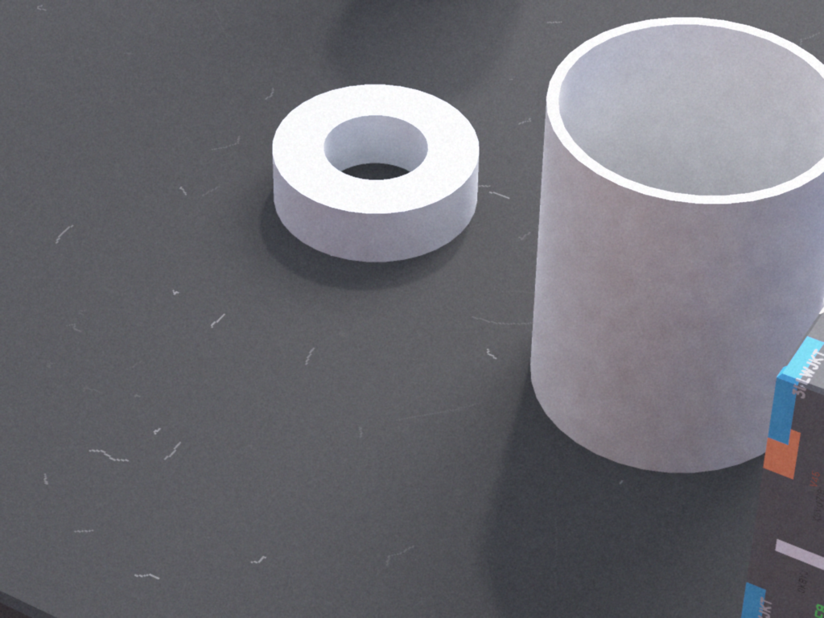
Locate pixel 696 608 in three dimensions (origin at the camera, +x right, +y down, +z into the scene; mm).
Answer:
(74, 78, 687)

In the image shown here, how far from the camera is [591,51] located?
708 millimetres

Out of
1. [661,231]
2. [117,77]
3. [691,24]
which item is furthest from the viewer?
[117,77]

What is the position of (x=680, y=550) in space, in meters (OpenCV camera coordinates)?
(0.072, 0.065, 0.702)

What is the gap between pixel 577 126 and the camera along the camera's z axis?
0.721 m

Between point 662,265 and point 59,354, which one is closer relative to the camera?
point 662,265

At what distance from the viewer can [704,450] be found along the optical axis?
0.718 metres

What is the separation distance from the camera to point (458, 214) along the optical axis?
791mm

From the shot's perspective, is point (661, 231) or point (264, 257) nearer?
point (661, 231)

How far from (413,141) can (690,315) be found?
0.155 m

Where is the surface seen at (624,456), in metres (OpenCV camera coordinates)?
(0.059, 0.041, 0.723)

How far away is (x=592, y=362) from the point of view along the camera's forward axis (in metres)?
0.708

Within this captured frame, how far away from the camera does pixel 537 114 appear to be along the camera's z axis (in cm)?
84.2

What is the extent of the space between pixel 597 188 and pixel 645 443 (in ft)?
0.276

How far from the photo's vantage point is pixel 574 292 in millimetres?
699

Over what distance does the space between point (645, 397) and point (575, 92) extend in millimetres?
84

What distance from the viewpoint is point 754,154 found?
29.04 inches

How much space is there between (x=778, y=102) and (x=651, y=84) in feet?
0.116

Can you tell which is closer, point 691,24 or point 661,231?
point 661,231

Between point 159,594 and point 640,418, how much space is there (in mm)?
138

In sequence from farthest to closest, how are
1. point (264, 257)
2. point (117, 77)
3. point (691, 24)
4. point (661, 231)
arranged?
point (117, 77)
point (264, 257)
point (691, 24)
point (661, 231)

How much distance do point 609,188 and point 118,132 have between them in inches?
8.67

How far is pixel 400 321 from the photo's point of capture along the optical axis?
2.520 ft
